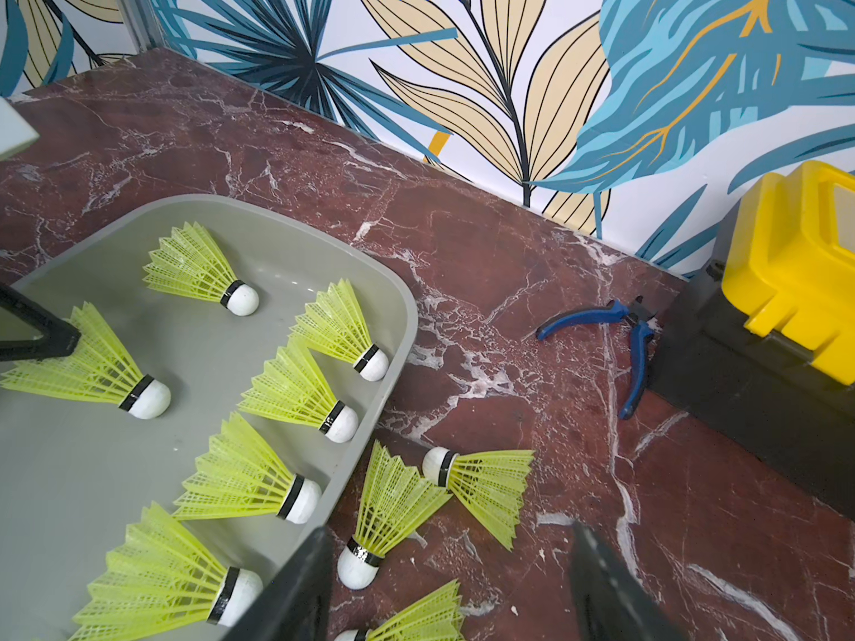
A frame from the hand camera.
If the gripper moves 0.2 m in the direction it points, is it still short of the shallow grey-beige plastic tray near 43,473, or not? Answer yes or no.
No
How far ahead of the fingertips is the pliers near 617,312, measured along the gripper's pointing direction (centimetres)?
About 30.6 cm
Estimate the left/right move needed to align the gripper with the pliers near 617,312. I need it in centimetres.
Right 17.5 cm
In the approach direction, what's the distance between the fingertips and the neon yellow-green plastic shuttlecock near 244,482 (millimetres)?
About 102 mm
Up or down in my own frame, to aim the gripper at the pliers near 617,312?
Down
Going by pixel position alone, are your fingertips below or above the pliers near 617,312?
Below
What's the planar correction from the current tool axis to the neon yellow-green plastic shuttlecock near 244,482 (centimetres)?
Left 12.6 cm, down 9.1 cm
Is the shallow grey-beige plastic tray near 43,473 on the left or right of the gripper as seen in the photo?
Left
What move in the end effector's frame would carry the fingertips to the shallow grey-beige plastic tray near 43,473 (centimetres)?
Left 27.1 cm, down 10.3 cm, forward 11.9 cm
